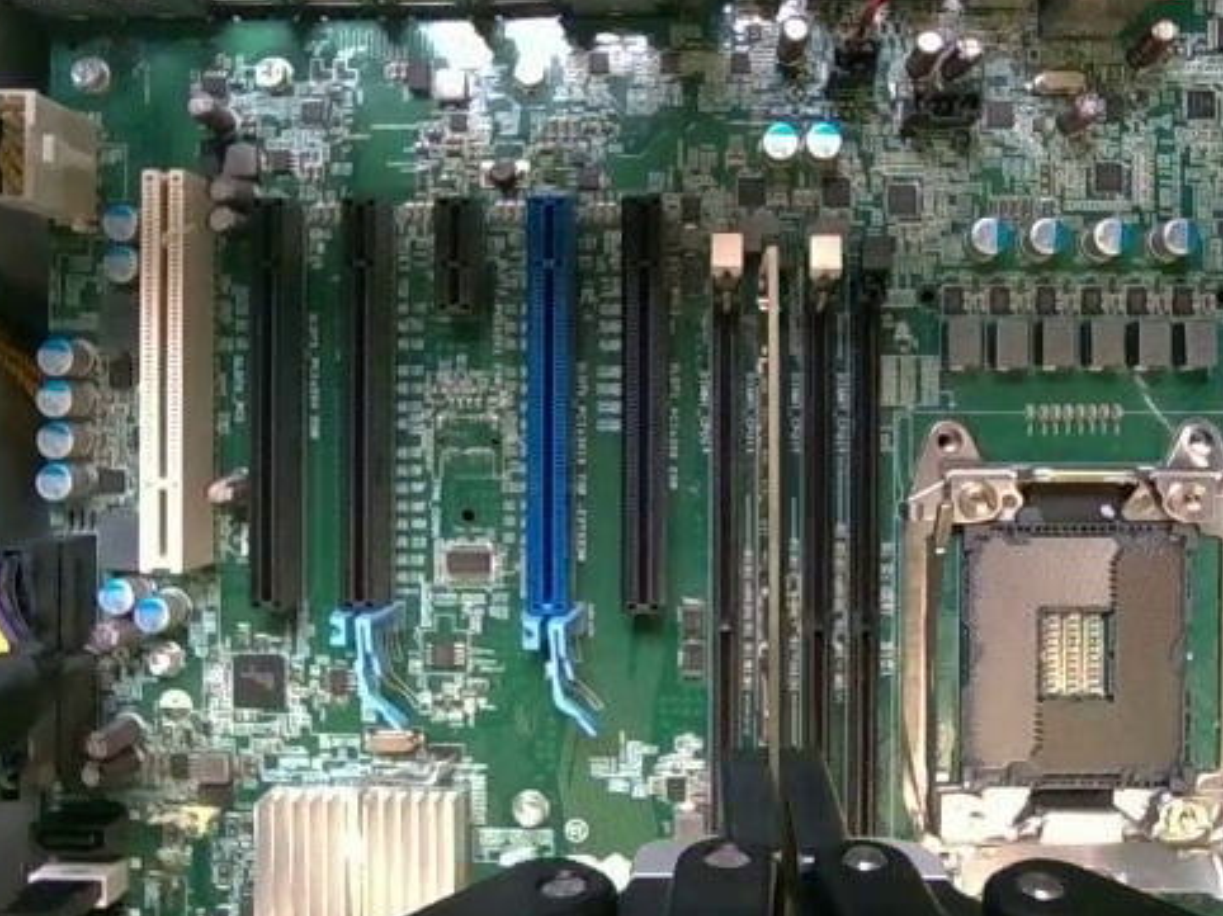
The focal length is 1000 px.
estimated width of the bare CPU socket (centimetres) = 4.8
